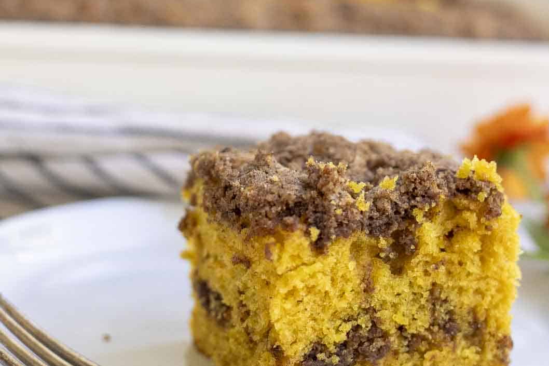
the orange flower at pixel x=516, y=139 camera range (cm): 44.4
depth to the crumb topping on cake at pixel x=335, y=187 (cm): 31.8
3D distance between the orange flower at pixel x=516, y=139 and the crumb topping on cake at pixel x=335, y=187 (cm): 13.7
